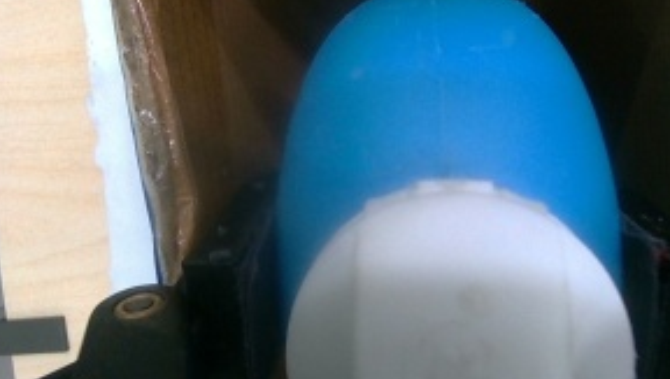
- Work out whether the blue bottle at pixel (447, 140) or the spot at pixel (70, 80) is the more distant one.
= spot at pixel (70, 80)
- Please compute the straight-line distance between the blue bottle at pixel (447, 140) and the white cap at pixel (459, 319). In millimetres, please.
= 25
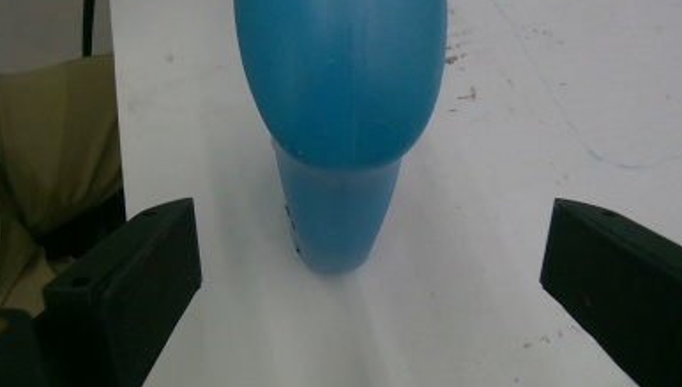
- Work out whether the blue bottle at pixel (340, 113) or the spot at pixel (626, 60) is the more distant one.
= spot at pixel (626, 60)
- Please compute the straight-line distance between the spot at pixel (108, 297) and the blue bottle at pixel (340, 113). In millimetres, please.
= 57
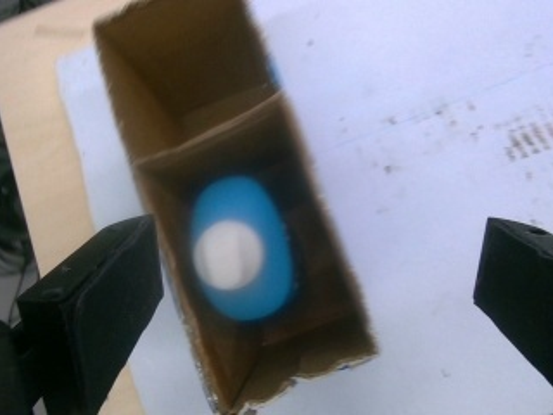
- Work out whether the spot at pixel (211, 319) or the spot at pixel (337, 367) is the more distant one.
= spot at pixel (211, 319)
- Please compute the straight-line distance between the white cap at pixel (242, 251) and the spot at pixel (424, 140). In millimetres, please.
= 271
